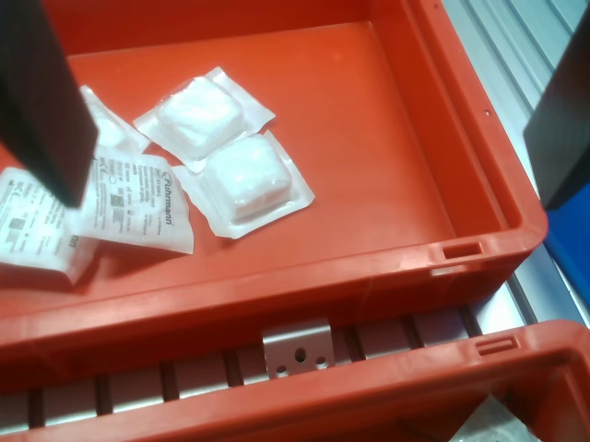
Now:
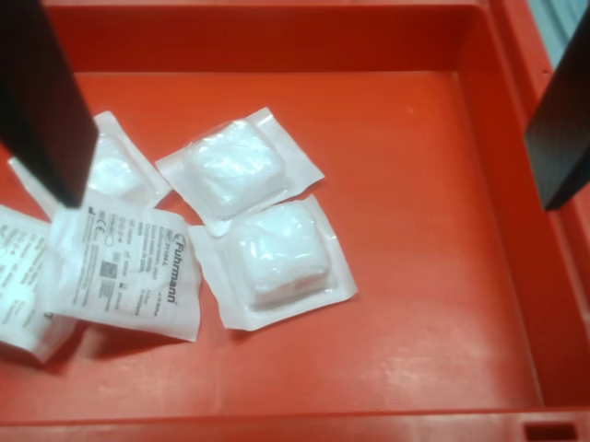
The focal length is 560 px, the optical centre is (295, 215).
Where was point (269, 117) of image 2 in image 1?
[222, 73]
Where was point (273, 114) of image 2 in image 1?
[224, 72]
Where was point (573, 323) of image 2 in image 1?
[476, 188]
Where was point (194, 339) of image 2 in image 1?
[191, 252]
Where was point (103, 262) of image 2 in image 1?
[112, 195]
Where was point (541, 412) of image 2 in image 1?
[454, 240]
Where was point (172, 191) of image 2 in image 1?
[152, 142]
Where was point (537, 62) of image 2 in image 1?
[428, 0]
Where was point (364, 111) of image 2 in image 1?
[300, 61]
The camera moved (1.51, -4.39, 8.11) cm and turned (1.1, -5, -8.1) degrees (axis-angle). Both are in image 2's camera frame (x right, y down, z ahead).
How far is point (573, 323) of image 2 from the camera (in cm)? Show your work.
Match in image 1: (476, 188)
Lens distortion: small
With the camera's turn undone = (476, 188) rotated by (-1.1, 5, 8.1) degrees = (533, 228)
Shift in y = 228 - 323 = -95 px
Pixels from centre = 228 - 215 = 13 px
Depth = (focal length · move down - pixels from centre · move ahead) / shift = (560 · (-4.39) - 13 · 8.11) / (-95) = (-2458.4 - 105.43) / (-95) = -2563.83 / (-95) = 27.0 cm
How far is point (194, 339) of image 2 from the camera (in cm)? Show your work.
Match in image 1: (191, 252)
Lens distortion: small
With the camera's turn undone = (191, 252) rotated by (-1.1, 5, 8.1) degrees = (236, 251)
Shift in y = 251 - 339 = -88 px
Pixels from centre = 251 - 215 = 36 px
Depth = (focal length · move down - pixels from centre · move ahead) / shift = (560 · (-4.39) - 36 · 8.11) / (-88) = (-2458.4 - 291.96) / (-88) = -2750.36 / (-88) = 31.3 cm
